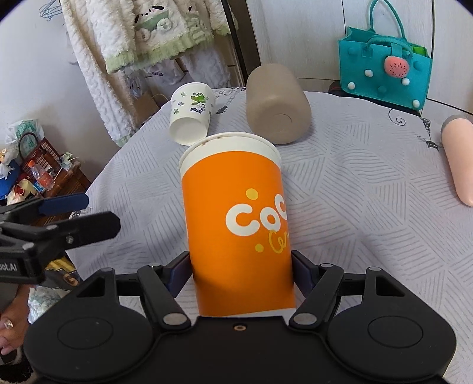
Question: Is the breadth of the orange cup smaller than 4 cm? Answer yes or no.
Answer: No

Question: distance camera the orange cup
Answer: 12.7 cm

